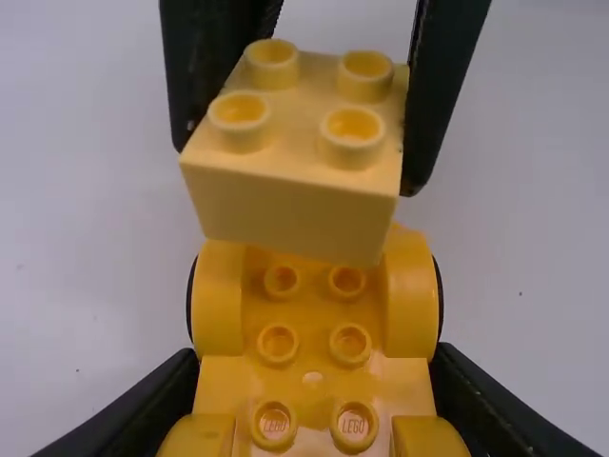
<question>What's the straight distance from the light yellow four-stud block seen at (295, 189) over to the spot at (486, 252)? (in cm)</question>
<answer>9.6 centimetres</answer>
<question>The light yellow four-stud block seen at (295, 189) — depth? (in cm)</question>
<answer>5.4 centimetres</answer>
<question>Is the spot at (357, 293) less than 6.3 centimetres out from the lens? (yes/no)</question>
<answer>no</answer>
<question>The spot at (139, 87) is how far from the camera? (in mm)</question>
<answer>187 millimetres</answer>
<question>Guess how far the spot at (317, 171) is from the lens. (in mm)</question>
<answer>53 millimetres</answer>
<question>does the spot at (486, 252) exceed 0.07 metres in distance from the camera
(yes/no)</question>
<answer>yes</answer>
